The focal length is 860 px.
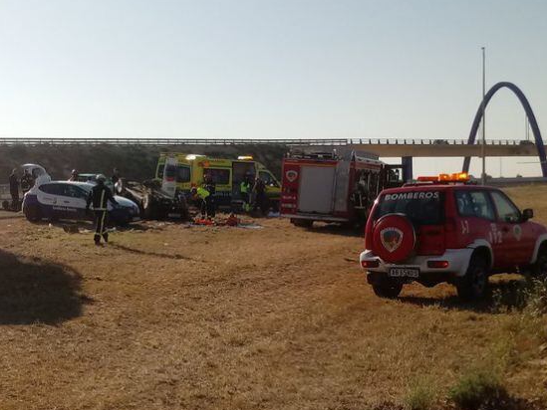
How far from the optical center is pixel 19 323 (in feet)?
34.7

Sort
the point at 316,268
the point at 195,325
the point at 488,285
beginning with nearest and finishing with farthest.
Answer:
the point at 195,325
the point at 488,285
the point at 316,268

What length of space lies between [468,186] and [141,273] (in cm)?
630

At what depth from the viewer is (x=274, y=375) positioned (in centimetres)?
841

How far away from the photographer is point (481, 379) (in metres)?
7.10

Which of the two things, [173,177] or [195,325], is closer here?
[195,325]

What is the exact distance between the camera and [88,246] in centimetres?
1992

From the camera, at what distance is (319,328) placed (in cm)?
1073

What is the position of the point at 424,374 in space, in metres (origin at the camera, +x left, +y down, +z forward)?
(-1.40, 1.58, 8.11)

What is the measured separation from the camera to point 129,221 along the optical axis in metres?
26.8

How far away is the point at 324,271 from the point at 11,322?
7.10 m

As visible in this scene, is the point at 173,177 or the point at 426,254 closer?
the point at 426,254

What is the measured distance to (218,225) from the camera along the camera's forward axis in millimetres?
27804

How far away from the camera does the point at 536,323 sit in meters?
9.07

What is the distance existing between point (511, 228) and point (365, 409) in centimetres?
682

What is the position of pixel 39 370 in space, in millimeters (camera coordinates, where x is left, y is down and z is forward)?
(2303, 1634, 8338)

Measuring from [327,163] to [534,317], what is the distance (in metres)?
18.2

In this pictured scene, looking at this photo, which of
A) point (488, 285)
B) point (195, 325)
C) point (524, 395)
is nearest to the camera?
point (524, 395)

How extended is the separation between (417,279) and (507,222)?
201cm

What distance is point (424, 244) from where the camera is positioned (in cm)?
1217

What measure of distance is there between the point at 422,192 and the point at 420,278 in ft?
4.15

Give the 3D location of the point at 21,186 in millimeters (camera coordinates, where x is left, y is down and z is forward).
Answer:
(10400, -760, 34923)

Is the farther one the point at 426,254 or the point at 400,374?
the point at 426,254
